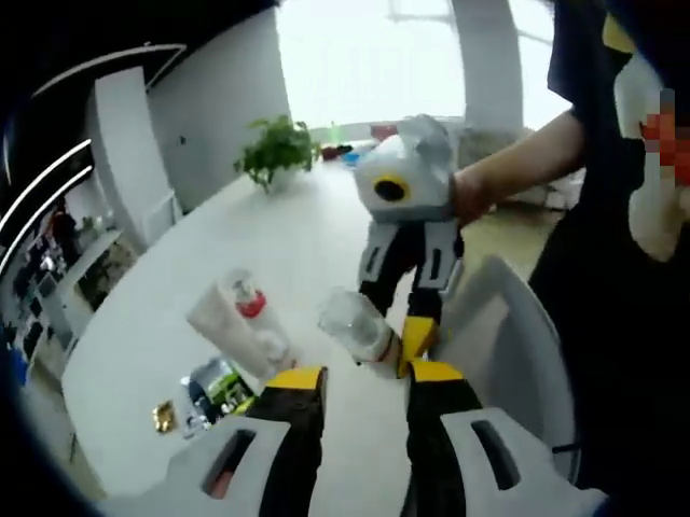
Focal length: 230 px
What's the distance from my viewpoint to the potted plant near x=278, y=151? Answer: around 818 mm
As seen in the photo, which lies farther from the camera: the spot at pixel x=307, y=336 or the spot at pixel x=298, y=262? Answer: the spot at pixel x=298, y=262
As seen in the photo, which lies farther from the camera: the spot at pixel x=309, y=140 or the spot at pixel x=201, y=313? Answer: the spot at pixel x=309, y=140
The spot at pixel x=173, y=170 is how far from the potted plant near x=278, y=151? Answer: around 3160 mm
